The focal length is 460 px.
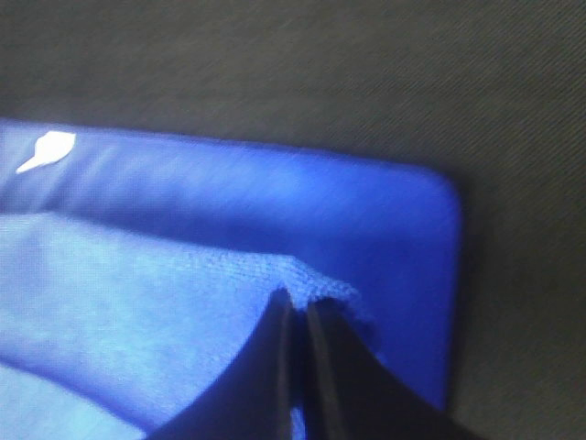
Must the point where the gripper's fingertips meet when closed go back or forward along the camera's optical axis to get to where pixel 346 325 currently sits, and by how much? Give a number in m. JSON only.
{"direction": "back", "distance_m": 0.025}

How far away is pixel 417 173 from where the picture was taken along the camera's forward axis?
0.186 m

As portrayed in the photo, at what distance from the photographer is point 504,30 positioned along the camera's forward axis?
186 mm

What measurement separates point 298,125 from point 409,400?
165mm

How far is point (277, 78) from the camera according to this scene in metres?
0.226

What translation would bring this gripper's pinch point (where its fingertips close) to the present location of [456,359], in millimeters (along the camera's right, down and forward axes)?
(63, 29, 60)

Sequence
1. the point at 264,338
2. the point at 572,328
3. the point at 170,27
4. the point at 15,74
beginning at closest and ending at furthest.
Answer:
1. the point at 264,338
2. the point at 572,328
3. the point at 170,27
4. the point at 15,74

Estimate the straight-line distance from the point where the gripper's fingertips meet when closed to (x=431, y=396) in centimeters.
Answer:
8.6

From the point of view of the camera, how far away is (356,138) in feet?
0.677

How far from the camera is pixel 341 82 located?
21.2 cm

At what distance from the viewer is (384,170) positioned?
0.627ft

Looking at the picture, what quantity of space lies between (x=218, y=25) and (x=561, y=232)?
188 mm

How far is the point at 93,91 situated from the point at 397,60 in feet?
0.594

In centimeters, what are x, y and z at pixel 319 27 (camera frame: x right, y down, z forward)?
(1.2, -8.4, 21.9)

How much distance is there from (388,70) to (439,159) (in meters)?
0.047

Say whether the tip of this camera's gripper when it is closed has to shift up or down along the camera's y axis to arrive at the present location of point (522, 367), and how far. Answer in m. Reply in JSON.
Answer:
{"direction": "down", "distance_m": 0.029}

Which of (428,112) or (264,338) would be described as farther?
(428,112)

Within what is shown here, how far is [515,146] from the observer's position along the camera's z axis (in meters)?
0.180

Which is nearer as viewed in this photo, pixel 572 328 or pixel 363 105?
pixel 572 328

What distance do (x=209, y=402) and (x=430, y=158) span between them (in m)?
0.150

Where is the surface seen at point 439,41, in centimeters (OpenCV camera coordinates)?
(6.2, -6.9, 19.6)

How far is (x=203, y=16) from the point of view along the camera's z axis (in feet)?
0.809

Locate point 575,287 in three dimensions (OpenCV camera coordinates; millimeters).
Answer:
(102, 30, 168)

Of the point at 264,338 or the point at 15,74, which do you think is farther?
the point at 15,74

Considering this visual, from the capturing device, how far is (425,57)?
0.649 ft

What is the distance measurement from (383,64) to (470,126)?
0.048 m

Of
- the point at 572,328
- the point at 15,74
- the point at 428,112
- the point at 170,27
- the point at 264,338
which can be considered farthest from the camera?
the point at 15,74
